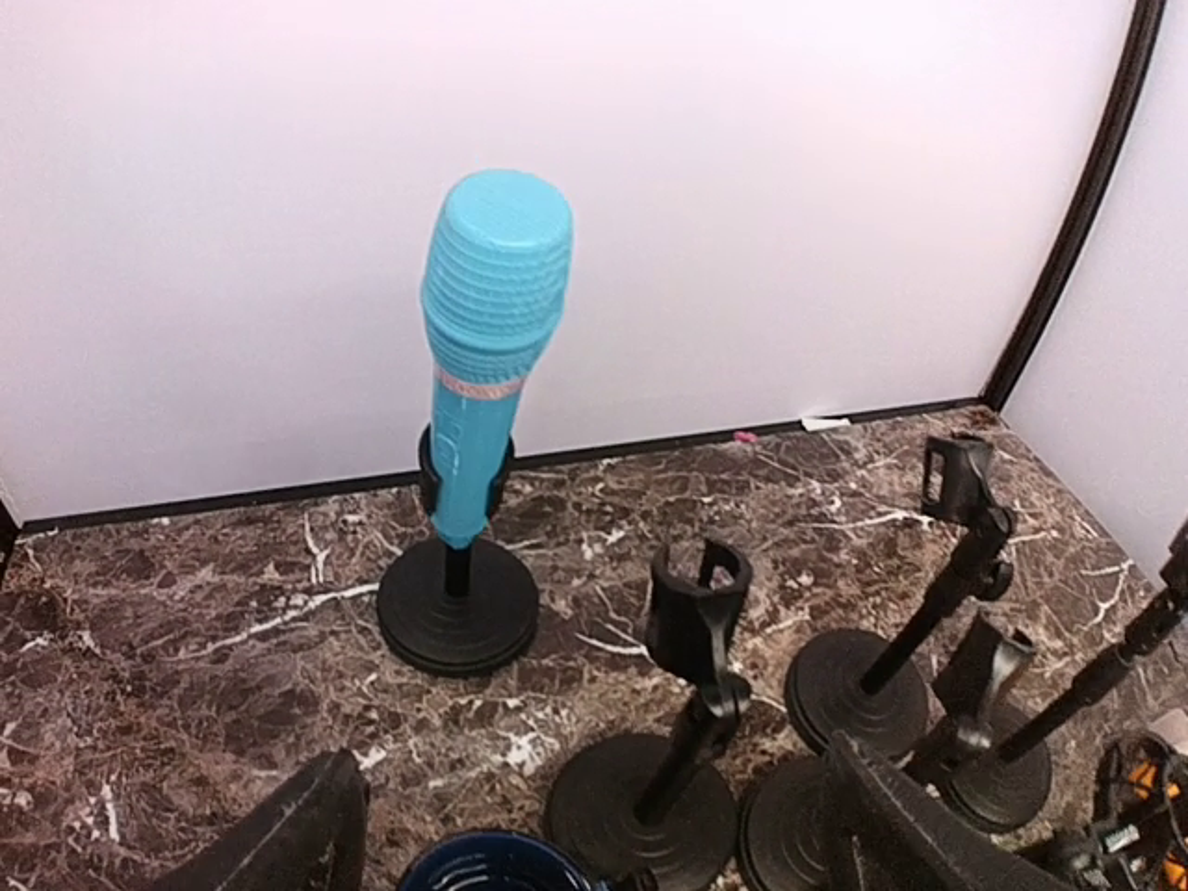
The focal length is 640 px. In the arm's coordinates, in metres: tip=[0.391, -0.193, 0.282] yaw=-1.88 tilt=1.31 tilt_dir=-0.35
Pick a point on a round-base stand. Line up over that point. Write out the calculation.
Round-base stand: pixel (448, 635)
Where the gripper would land: below the picture
Offset right in the picture ~ -0.056 m
Offset up in the picture ~ 0.190 m
Picture right, in the arm's axes = (cos(yaw), sin(yaw)) = (cos(-1.88), sin(-1.88)) = (-0.304, -0.953)
Picture up, in the arm's axes = (-sin(yaw), cos(yaw)) = (0.953, -0.304)
Move = offset right * picture right + offset up * picture up = -0.056 * (-0.304, -0.953) + 0.190 * (0.953, -0.304) = (0.198, -0.004) m
Target = tip + move = (0.391, -0.193) + (0.198, -0.004) = (0.589, -0.197) m
Length of the move = sqrt(0.198**2 + (-0.004)**2) = 0.198 m
Lined up already (within 0.02 m)? 0.198 >= 0.02, so no
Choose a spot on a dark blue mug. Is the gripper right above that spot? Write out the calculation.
Dark blue mug: pixel (492, 858)
Where the gripper would land: below the picture
Offset right in the picture ~ -0.018 m
Offset up in the picture ~ 0.036 m
Picture right, in the arm's axes = (cos(yaw), sin(yaw)) = (cos(-1.88), sin(-1.88)) = (-0.304, -0.953)
Picture up, in the arm's axes = (-sin(yaw), cos(yaw)) = (0.953, -0.304)
Move = offset right * picture right + offset up * picture up = -0.018 * (-0.304, -0.953) + 0.036 * (0.953, -0.304) = (0.040, 0.006) m
Target = tip + move = (0.391, -0.193) + (0.040, 0.006) = (0.431, -0.187) m
Length of the move = sqrt(0.040**2 + 0.006**2) = 0.040 m
Lined up (within 0.02 m)? 0.040 >= 0.02, so no
